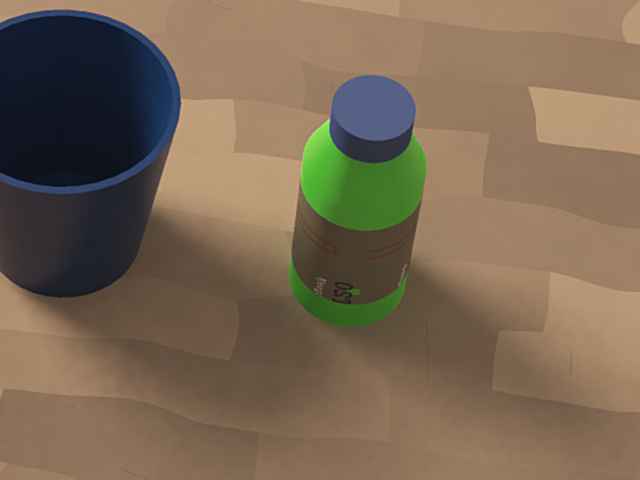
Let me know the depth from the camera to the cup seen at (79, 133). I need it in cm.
91.4 cm.
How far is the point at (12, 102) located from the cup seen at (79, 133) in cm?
3.3 cm.
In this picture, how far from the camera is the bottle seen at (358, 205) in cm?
84.1 cm.
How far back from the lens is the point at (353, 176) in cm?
83.6 cm.
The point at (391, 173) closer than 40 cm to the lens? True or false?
False.
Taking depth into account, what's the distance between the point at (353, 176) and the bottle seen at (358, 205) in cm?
1.2 cm.
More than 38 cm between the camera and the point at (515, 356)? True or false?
True.
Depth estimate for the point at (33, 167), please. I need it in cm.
92.2 cm.
